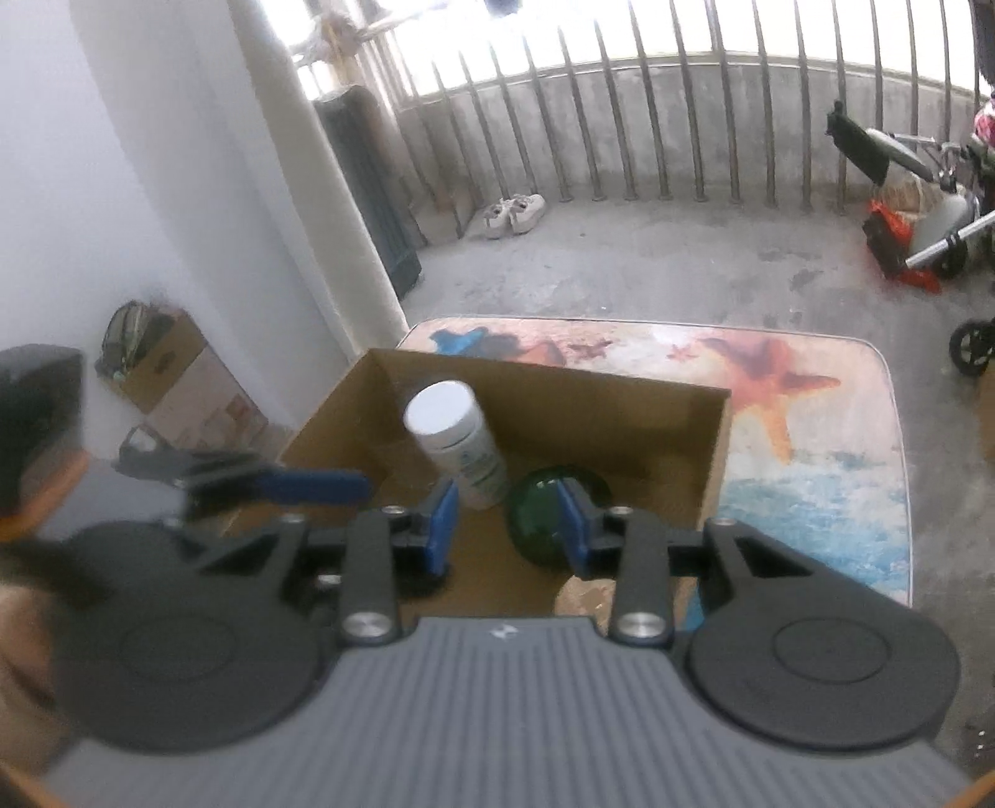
In this image, is the white-capped bottle @ (443,416) narrower than 4 inches? Yes.
The white-capped bottle @ (443,416) and the cardboard box @ (654,439): distance? 6.1 inches.
Camera distance of the white-capped bottle @ (443,416)? 13.1 inches.
